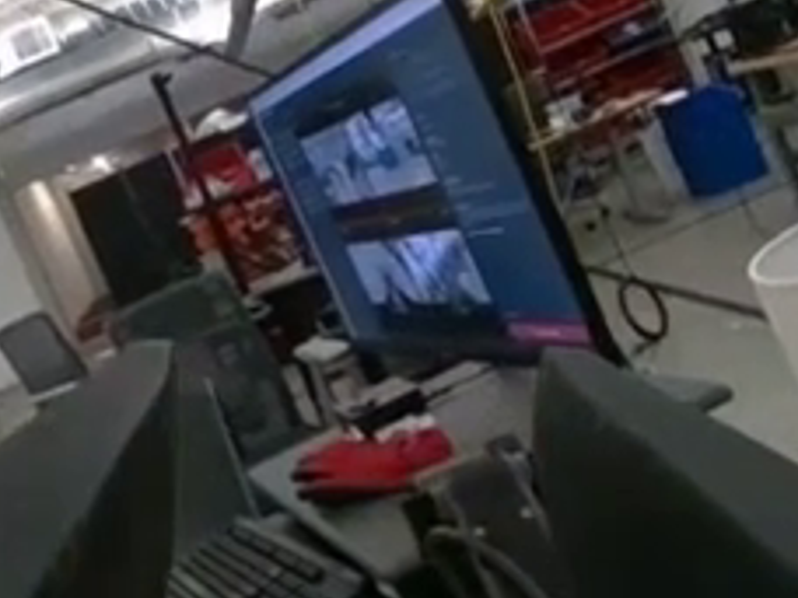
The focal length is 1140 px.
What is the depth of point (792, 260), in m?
0.697
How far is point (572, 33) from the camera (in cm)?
597.0
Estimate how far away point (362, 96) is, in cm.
132.4
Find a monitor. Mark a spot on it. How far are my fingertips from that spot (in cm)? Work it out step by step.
Where the fingertips would meet: at (364, 393), depth ≈ 10.9 cm
Monitor: at (411, 211), depth ≈ 133.5 cm
Ahead = object depth - fingertip depth = 133.5 - 10.9 = 122.6 cm
Right of the fingertips ≈ 17.4 cm
Down from the fingertips ≈ -0.4 cm
Distance = sqrt(ahead^2 + right^2 + down^2) = sqrt(122.6^2 + 17.4^2 + (-0.4)^2) = 123.8 cm
